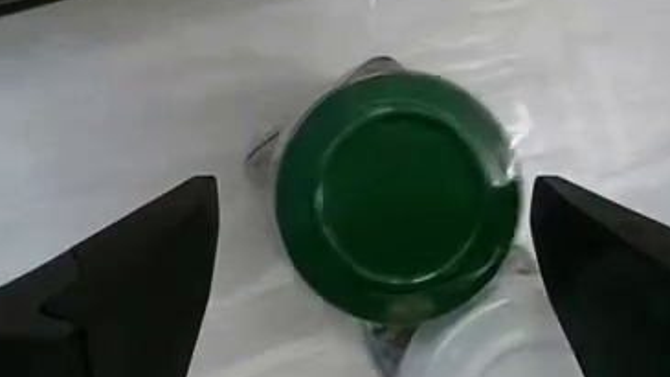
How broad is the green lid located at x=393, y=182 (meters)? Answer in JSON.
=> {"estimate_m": 0.042}
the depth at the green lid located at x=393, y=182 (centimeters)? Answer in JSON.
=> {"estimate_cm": 10.2}
